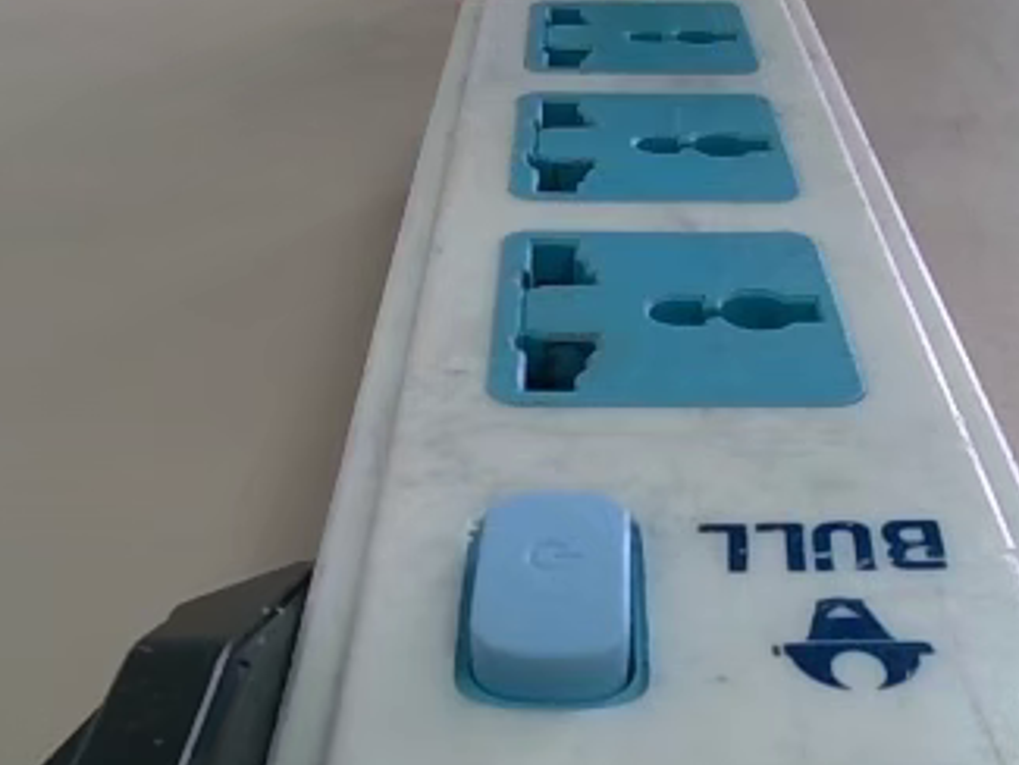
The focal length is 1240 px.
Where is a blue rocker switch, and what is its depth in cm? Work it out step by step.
Position in the image: (550, 619)
Endpoints: (468, 598), (634, 598)
Apparent size = 634 - 468 = 166 px
True size: about 1.1 cm
Depth = focal length * true size / apparent size = 1240 * 1.1 / 166 = 8.2 cm
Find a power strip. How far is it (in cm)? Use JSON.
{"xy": [703, 725], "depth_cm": 7.9}
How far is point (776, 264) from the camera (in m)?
0.131
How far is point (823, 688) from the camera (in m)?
0.082
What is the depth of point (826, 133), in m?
0.161
